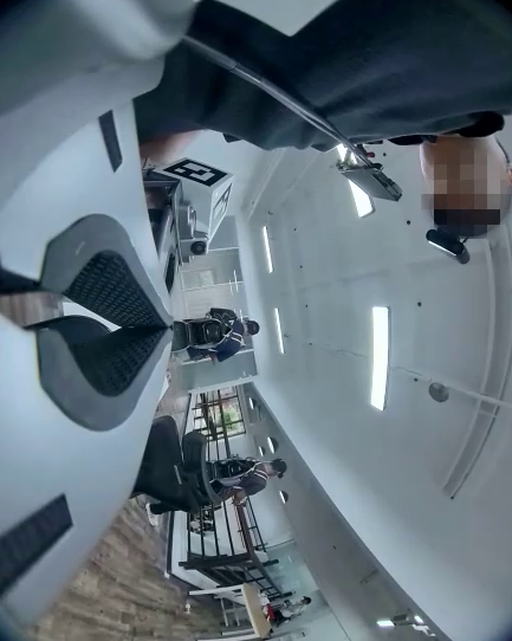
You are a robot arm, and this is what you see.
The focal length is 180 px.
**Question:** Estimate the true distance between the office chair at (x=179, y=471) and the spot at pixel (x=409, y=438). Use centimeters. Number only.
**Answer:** 308

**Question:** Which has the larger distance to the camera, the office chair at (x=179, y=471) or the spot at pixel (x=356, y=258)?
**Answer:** spot at pixel (x=356, y=258)

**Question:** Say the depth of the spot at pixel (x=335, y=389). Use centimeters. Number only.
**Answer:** 353

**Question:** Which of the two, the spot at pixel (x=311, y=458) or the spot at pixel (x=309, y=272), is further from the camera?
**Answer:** spot at pixel (x=309, y=272)

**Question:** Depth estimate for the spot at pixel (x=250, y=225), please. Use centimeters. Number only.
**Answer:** 508

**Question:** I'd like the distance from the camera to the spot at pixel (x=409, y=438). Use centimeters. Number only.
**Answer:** 180

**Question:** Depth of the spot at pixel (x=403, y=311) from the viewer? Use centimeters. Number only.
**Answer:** 196

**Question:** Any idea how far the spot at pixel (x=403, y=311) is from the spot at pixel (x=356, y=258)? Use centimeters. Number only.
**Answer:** 116

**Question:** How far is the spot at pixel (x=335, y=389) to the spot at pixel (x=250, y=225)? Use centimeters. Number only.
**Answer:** 506

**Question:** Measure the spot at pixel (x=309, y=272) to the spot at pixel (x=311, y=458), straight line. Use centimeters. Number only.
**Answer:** 372

